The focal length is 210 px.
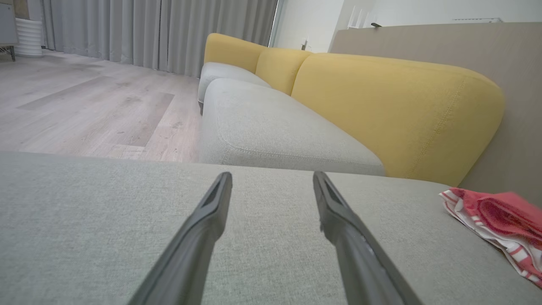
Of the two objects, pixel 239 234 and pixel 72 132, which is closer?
pixel 239 234

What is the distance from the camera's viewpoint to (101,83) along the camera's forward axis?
177.8cm

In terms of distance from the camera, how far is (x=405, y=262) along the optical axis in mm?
210

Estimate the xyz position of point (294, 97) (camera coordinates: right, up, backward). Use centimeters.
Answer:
(17.5, 46.4, -149.6)

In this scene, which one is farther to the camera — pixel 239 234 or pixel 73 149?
pixel 73 149

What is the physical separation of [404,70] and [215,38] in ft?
7.438

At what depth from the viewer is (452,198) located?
334mm

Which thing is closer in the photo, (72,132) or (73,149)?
(73,149)

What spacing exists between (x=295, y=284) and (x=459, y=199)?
0.336m

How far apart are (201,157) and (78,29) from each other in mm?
3455

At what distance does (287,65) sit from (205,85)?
66.4cm

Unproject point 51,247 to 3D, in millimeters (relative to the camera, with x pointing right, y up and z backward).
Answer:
(-159, -63, -141)

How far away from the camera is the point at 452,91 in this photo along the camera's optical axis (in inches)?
22.62

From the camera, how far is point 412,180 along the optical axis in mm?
517

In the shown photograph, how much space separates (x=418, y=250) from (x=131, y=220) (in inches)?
11.93

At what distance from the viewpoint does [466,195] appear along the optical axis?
318 mm

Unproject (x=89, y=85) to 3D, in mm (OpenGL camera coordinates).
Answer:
(-1492, 627, -1644)

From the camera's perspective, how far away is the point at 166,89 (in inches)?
83.51

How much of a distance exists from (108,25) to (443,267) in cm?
385.5

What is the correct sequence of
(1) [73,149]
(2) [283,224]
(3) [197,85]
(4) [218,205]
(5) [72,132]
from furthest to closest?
1. (3) [197,85]
2. (5) [72,132]
3. (1) [73,149]
4. (2) [283,224]
5. (4) [218,205]

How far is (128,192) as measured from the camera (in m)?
0.214

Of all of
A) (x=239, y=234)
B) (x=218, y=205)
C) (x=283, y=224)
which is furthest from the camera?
(x=283, y=224)

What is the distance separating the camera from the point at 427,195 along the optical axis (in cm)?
40.6
